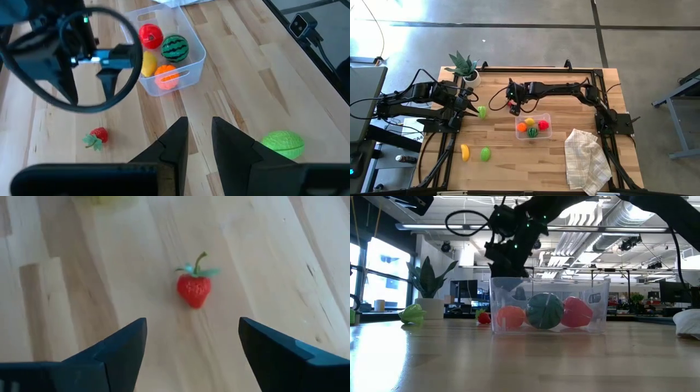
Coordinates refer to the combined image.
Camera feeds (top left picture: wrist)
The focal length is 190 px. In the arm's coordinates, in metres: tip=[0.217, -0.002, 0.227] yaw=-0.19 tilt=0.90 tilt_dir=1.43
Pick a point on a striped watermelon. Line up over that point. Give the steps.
Striped watermelon: pixel (174, 48)
Going straight down, the gripper lands at: (201, 180)
Offset right in the image ≈ -0.047 m
Offset up in the image ≈ 0.252 m
Image right, in the arm's axes = (cos(yaw), sin(yaw)) = (cos(-0.19), sin(-0.19)) = (0.982, -0.189)
Image up, in the arm's axes = (-sin(yaw), cos(yaw)) = (0.189, 0.982)
Move = offset right × image right + offset up × image up = -0.047 × (0.982, -0.189) + 0.252 × (0.189, 0.982) = (0.001, 0.256) m
Goal = tip + move = (0.217, -0.002) + (0.001, 0.256) = (0.218, 0.254) m
Length of the move = √(0.001² + 0.256²) = 0.256 m
Lined up before the move (within 0.02 m)? 0.256 ≥ 0.02, so no
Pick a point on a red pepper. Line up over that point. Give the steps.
Red pepper: pixel (151, 35)
Going straight down, the gripper lands at: (201, 180)
Offset right in the image ≈ -0.107 m
Offset up in the image ≈ 0.306 m
Image right, in the arm's axes = (cos(yaw), sin(yaw)) = (cos(-0.19), sin(-0.19)) = (0.982, -0.189)
Image up, in the arm's axes = (-sin(yaw), cos(yaw)) = (0.189, 0.982)
Move = offset right × image right + offset up × image up = -0.107 × (0.982, -0.189) + 0.306 × (0.189, 0.982) = (-0.047, 0.321) m
Goal = tip + move = (0.217, -0.002) + (-0.047, 0.321) = (0.170, 0.319) m
Length of the move = √((-0.047)² + 0.321²) = 0.324 m
Lined up before the move (within 0.02 m)? 0.324 ≥ 0.02, so no
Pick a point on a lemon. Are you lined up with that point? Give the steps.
Lemon: pixel (149, 63)
Going straight down, the gripper lands at: (201, 180)
Offset right in the image ≈ -0.101 m
Offset up in the image ≈ 0.225 m
Image right, in the arm's axes = (cos(yaw), sin(yaw)) = (cos(-0.19), sin(-0.19)) = (0.982, -0.189)
Image up, in the arm's axes = (-sin(yaw), cos(yaw)) = (0.189, 0.982)
Move = offset right × image right + offset up × image up = -0.101 × (0.982, -0.189) + 0.225 × (0.189, 0.982) = (-0.057, 0.240) m
Goal = tip + move = (0.217, -0.002) + (-0.057, 0.240) = (0.160, 0.238) m
Length of the move = √((-0.057)² + 0.240²) = 0.247 m
Lined up (within 0.02 m)? 0.247 ≥ 0.02, so no
